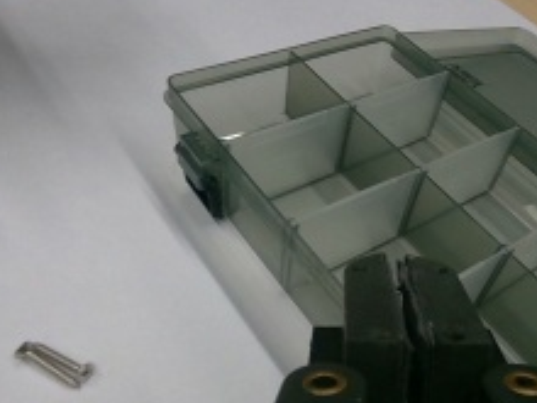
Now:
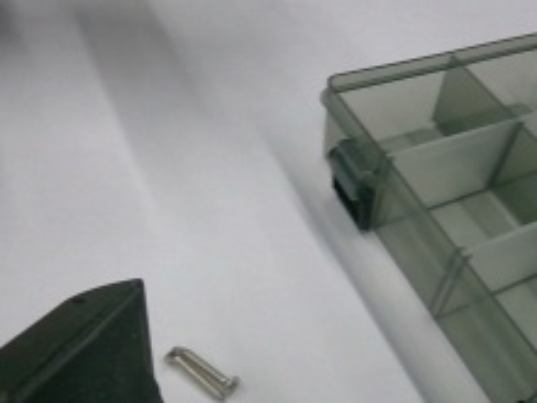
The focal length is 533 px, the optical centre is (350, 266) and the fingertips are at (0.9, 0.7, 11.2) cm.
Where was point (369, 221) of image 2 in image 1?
[221, 208]
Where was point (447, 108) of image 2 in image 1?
[297, 102]
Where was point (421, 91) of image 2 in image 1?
[266, 87]
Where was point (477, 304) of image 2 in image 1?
[309, 269]
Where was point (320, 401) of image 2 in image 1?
[176, 378]
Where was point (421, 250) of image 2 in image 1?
[263, 228]
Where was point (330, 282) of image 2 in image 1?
[186, 268]
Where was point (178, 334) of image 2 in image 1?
[31, 331]
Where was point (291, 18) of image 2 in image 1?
[146, 26]
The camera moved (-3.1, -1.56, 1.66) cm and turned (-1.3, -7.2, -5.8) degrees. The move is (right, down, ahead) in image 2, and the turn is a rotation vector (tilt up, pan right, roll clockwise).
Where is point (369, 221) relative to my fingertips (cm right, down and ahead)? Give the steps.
Match in image 1: (221, 208)
Lens distortion: small
Without the rotation = (221, 208) rotated by (1.3, 7.2, 5.8) degrees = (297, 188)
Parallax in x = 297 - 369 = -72 px
Pixels from centre = 297 - 350 = -53 px
Depth = (focal length * move right - pixels from centre * move ahead) / parallax = (533 * (-3.1) - (-53) * 1.66) / (-72) = (-1652.3 - (-87.98)) / (-72) = -1564.32 / (-72) = 21.7 cm
Right of the camera = (x - centre x) * depth / focal length = (369 - 350) * 21.7 / 533 = 0.8 cm
Down from the camera = (y - centre y) * depth / focal length = (221 - 266) * 21.7 / 533 = -1.8 cm
From the fingertips = (right, down, depth) - fingertips = (0.8, -1.8, 21.7) - (0.9, 0.7, 11.2) = (-0.1, -2.5, 10.5) cm
Would closing now pinch that exact spot? no
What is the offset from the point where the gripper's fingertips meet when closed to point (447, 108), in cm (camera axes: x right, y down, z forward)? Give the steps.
Match in image 1: (297, 102)
Lens distortion: small
Without the rotation = (297, 102) rotated by (1.3, 7.2, 5.8) degrees = (381, 88)
Parallax in x = 381 - 447 = -66 px
Pixels from centre = 381 - 350 = 31 px
Depth = (focal length * move right - pixels from centre * move ahead) / parallax = (533 * (-3.1) - 31 * 1.66) / (-66) = (-1652.3 - 51.46) / (-66) = -1703.76 / (-66) = 25.8 cm
Right of the camera = (x - centre x) * depth / focal length = (447 - 350) * 25.8 / 533 = 4.7 cm
Down from the camera = (y - centre y) * depth / focal length = (108 - 266) * 25.8 / 533 = -7.6 cm
From the fingertips = (right, down, depth) - fingertips = (4.7, -7.6, 25.8) - (0.9, 0.7, 11.2) = (3.8, -8.3, 14.6) cm
Would closing now pinch that exact spot? no
